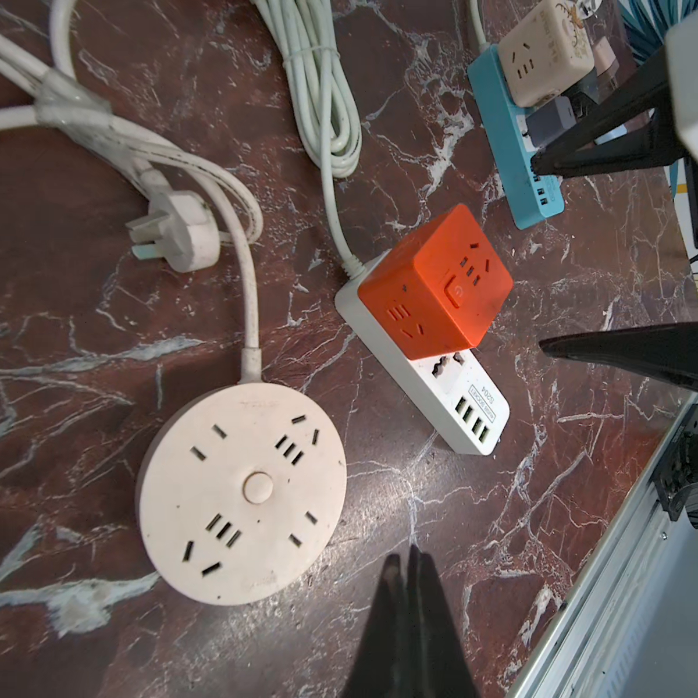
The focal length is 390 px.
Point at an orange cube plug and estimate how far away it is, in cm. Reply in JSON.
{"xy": [436, 289], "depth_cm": 20.5}
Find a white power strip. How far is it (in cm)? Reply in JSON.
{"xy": [448, 386], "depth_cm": 28.2}
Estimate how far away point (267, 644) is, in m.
0.219
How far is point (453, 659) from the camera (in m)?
0.064
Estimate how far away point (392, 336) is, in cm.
25.3
